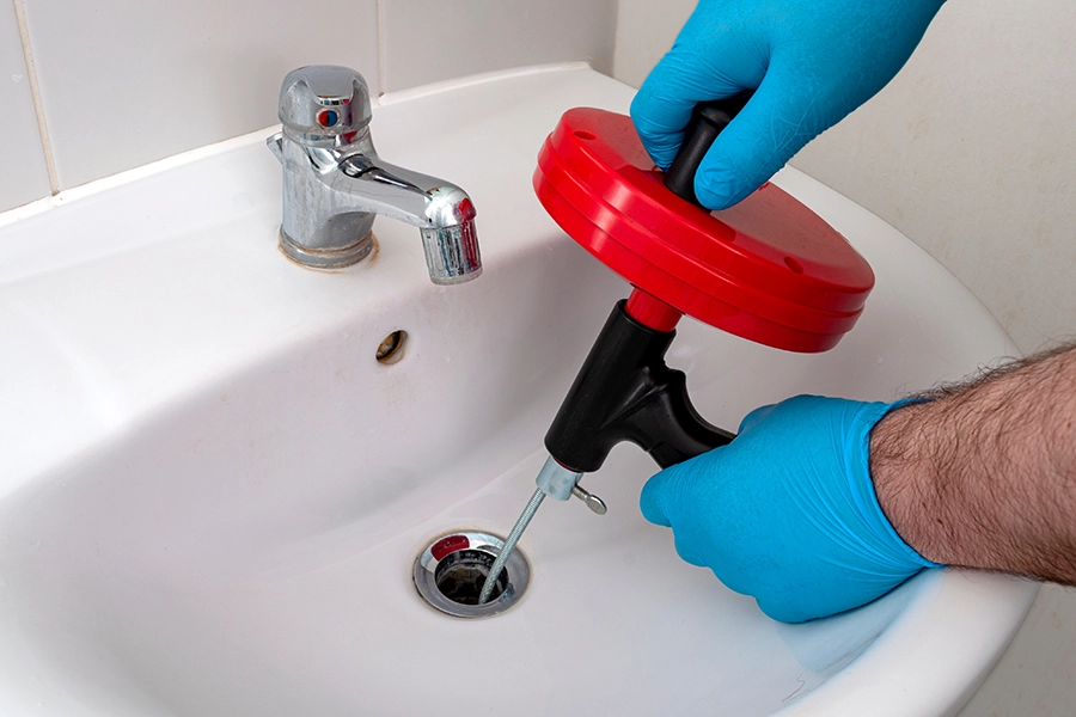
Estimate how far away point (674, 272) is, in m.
0.445
